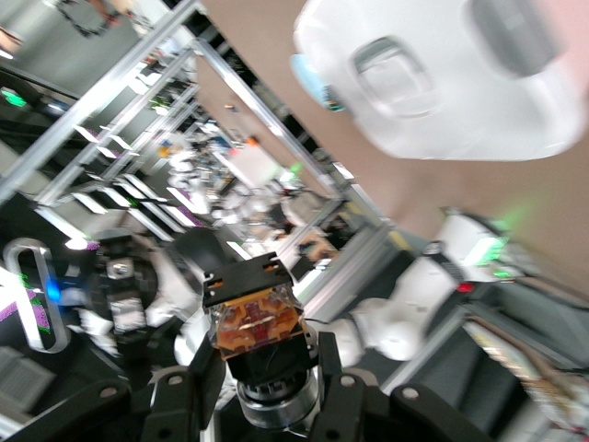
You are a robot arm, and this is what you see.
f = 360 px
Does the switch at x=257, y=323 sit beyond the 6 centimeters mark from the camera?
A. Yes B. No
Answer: A
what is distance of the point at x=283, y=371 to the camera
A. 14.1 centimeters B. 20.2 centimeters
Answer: A
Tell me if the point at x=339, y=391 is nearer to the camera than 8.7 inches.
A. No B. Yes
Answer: B
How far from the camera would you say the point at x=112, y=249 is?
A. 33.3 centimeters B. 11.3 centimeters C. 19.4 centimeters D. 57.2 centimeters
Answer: A
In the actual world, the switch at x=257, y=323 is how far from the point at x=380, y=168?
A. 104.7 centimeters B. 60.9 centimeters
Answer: A
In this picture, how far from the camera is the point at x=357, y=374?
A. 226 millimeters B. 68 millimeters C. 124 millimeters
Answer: C
